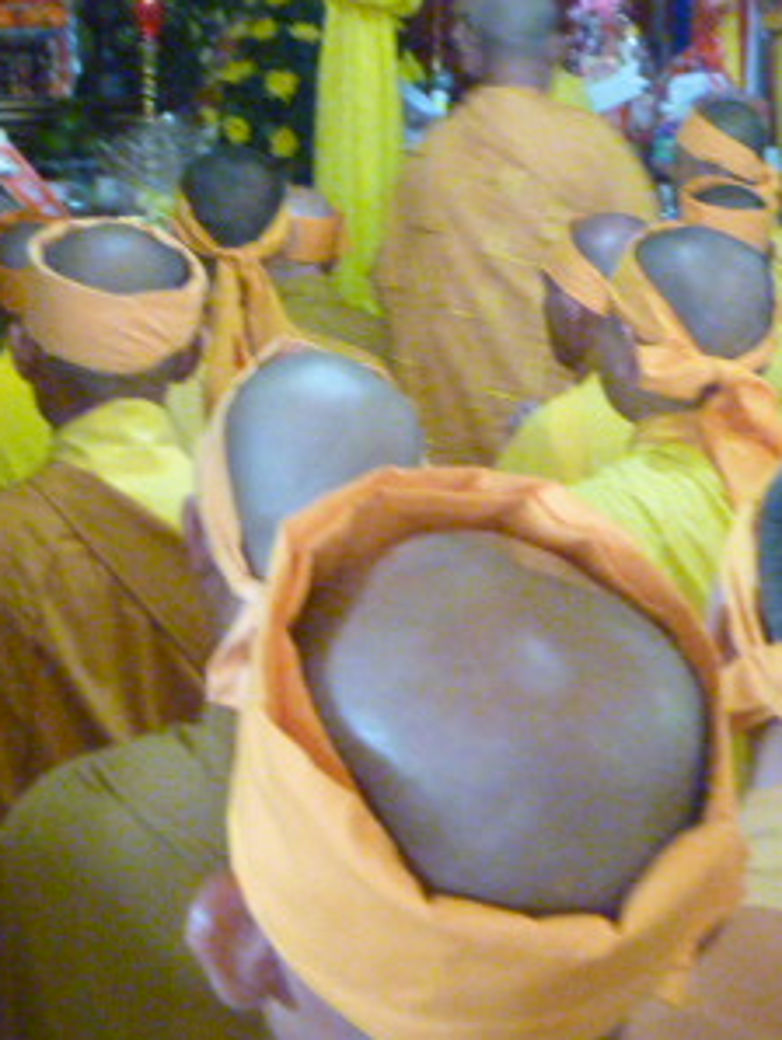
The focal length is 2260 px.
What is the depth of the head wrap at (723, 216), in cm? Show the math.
Endpoints: (681, 191), (775, 227)
Physical span ~ 18.1 cm
Apparent span = sqrt((775 - 681)**2 + (227 - 191)**2) = 101 px
Depth = focal length * physical span / apparent span = 2260 * 18.1 / 101 = 405.0 cm
